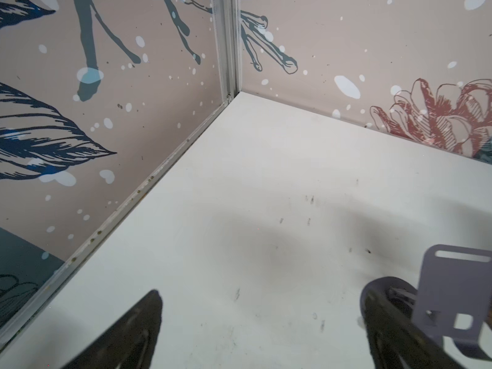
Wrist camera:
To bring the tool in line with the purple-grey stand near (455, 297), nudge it right.
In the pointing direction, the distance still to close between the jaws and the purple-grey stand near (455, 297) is 2.0in.
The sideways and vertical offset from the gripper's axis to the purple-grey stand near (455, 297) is 6.5in to the right and 2.8in down.
